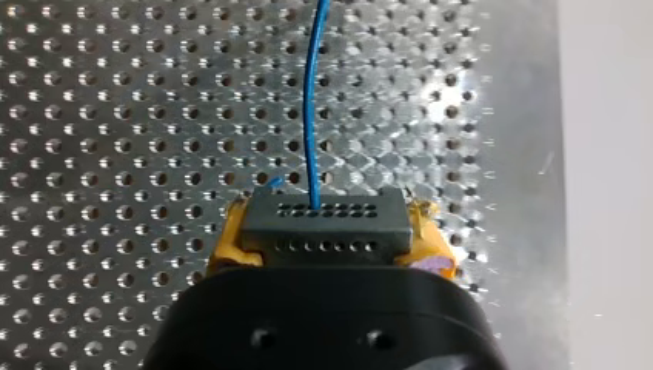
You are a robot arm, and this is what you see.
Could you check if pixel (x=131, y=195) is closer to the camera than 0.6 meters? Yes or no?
yes
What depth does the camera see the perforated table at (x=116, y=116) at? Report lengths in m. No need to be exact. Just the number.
0.28
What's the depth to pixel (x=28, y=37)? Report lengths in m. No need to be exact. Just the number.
0.28
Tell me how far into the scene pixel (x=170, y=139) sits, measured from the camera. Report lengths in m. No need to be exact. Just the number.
0.28
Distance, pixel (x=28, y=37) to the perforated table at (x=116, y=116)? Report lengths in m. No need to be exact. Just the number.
0.07
